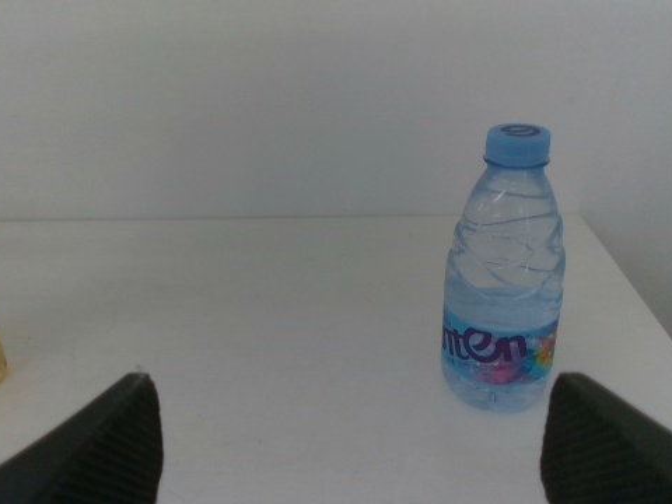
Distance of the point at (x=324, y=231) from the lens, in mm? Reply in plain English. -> The distance from the camera to the point at (x=324, y=231) is 612 millimeters.
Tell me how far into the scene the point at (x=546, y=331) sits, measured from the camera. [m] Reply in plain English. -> Relative to the camera, the point at (x=546, y=331) sits at a depth of 0.353 meters.
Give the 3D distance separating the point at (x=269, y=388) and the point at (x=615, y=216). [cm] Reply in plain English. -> The real-world distance between the point at (x=269, y=388) and the point at (x=615, y=216) is approximately 41.3 centimeters.
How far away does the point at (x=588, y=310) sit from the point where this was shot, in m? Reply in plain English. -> The estimated depth of the point at (x=588, y=310) from the camera is 0.490 meters.
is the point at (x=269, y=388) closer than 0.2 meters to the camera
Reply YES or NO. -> NO.
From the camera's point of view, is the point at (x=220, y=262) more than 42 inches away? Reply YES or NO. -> NO.
